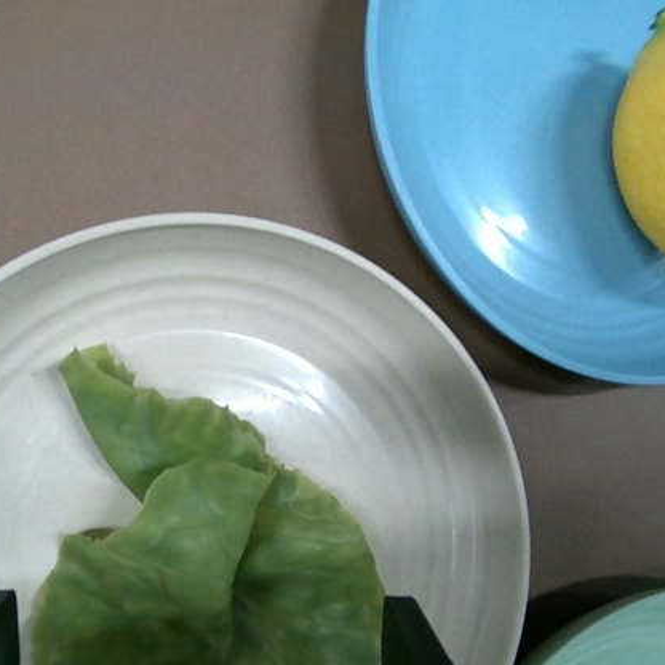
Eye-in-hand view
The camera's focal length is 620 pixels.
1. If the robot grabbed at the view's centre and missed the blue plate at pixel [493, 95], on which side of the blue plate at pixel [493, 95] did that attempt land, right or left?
Left.
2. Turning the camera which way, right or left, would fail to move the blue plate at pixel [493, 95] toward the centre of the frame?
Left.
